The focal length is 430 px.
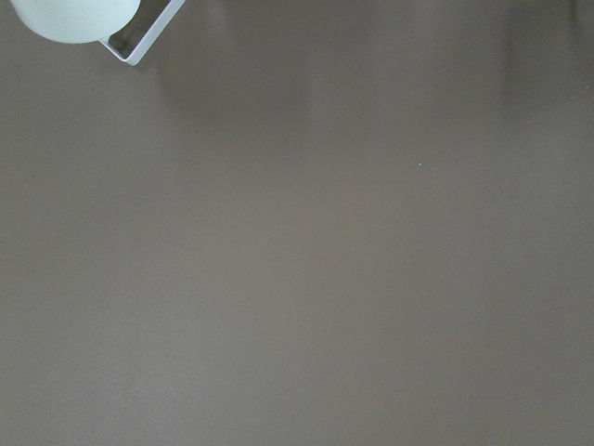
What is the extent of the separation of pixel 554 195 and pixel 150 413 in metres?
0.374

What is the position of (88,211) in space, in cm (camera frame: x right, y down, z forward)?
(-17.7, -1.2, 36.5)

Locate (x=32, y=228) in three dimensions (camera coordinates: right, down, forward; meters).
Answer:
(-0.229, 0.002, 0.373)

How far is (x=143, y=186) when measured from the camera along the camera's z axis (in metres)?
0.357

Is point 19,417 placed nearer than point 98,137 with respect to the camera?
No

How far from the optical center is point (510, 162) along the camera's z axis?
1.055 feet

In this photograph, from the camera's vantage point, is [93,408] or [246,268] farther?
[93,408]

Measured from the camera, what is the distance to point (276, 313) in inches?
13.99

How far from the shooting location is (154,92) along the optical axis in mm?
348

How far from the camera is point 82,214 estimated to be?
0.366 meters

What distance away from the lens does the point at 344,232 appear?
0.342 meters

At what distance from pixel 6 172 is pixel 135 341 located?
182mm

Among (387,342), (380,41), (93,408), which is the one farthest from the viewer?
(93,408)

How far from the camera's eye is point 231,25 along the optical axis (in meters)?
0.335

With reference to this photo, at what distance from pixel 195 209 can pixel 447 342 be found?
9.00 inches

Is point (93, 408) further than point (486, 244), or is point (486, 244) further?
point (93, 408)

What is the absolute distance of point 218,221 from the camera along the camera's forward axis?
35.3 centimetres

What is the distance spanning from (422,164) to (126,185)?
9.43 inches

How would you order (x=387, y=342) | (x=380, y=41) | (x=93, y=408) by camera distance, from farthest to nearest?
(x=93, y=408), (x=387, y=342), (x=380, y=41)

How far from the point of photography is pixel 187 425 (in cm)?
37.3

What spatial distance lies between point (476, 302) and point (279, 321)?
0.512 feet

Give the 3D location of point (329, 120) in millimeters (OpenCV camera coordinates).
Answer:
(24, -81, 334)

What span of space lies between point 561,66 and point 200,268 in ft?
1.034
